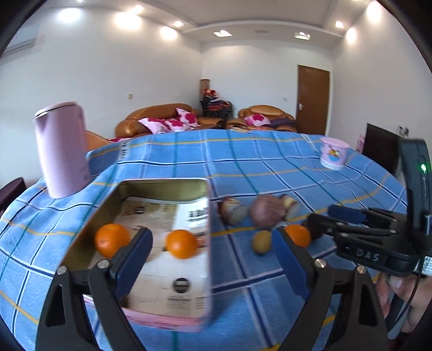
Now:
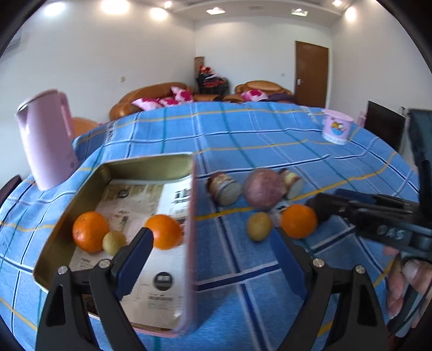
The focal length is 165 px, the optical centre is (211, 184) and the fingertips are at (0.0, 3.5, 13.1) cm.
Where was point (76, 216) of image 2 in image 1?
[98, 226]
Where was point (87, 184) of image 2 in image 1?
[107, 198]
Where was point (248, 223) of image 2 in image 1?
[253, 239]
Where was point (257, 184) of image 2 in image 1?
[262, 207]
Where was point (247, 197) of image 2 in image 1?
[253, 218]
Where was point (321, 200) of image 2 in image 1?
[314, 221]
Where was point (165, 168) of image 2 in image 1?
[179, 190]
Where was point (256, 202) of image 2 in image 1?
[260, 222]
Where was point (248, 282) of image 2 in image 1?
[254, 286]
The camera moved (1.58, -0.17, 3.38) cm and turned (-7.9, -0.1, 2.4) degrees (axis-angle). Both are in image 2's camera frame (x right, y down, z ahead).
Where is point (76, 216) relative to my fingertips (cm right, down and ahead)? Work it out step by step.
Same point in image 1: (98, 226)
Lens distortion: too large to triangulate
Depth: about 14.8 cm
Right of the camera: about -16.3 cm
Down from the camera: about 3.8 cm
Offset = (right, down, depth) - fingertips = (-16.3, 3.8, 14.8) - (0.0, 3.5, 13.1) = (-16.3, 0.3, 1.7) cm
Between the fingers? no
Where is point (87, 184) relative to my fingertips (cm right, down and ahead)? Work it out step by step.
Same point in image 1: (107, 198)
Lens distortion: too large to triangulate
Depth: about 17.4 cm
Right of the camera: about -16.5 cm
Down from the camera: about 0.0 cm
Offset = (right, down, depth) - fingertips = (-16.5, 0.0, 17.4) - (0.0, 3.5, 13.1) = (-16.5, -3.5, 4.3) cm
Between the fingers? no
